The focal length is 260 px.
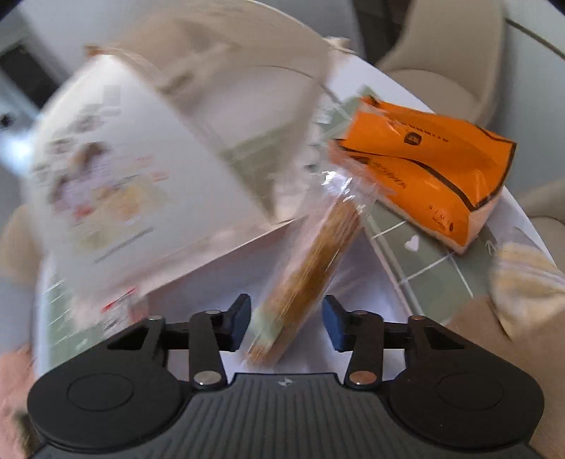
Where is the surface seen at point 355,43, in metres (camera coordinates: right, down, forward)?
(0.518, -1.445, 1.520)

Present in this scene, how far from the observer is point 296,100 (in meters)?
0.34

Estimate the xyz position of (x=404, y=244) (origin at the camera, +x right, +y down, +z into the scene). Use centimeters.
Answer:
(10.4, 0.6, 21.3)

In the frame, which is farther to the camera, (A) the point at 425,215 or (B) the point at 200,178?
(B) the point at 200,178

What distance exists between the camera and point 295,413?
0.04 meters

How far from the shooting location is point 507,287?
0.11 meters

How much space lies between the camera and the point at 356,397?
0.05 metres

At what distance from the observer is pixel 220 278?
0.21 m

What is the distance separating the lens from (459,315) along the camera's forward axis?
0.17 metres

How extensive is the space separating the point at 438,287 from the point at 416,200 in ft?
0.24

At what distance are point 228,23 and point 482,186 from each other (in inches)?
15.28

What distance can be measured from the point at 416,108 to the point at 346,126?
9.7 cm

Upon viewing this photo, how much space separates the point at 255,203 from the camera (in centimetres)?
24.6

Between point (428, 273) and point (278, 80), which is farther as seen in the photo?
point (278, 80)

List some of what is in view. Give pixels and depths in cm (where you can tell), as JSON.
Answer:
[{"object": "orange tissue pack", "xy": [431, 177], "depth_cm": 17.4}, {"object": "clear-wrapped biscuit pack", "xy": [311, 272]}]

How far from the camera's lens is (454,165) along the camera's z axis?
0.16m

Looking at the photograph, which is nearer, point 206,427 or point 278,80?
point 206,427

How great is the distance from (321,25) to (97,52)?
169.2 centimetres
